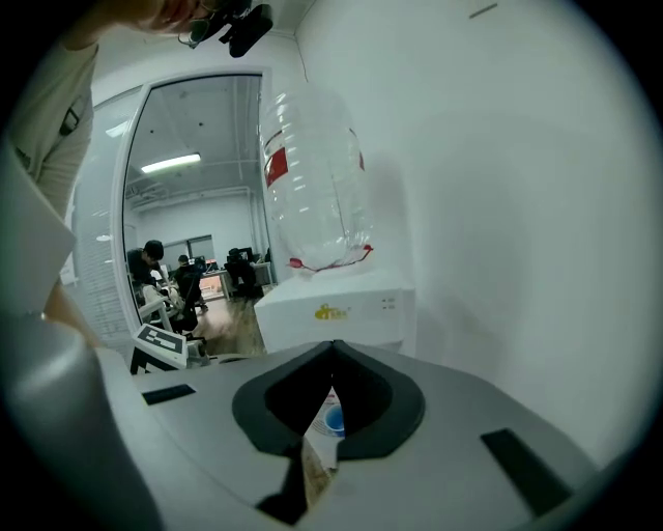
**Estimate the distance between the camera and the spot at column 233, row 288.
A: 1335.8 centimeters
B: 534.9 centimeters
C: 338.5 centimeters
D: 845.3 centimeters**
C

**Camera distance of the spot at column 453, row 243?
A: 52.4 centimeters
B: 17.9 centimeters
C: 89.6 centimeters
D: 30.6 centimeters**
D

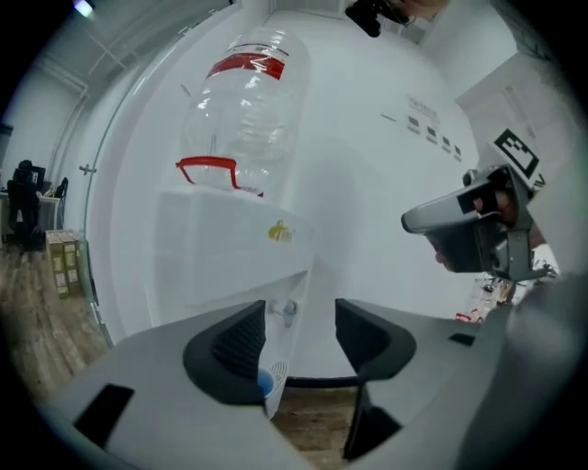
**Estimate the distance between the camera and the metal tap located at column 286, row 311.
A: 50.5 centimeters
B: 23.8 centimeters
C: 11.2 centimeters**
B

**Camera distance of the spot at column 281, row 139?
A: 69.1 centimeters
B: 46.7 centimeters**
B

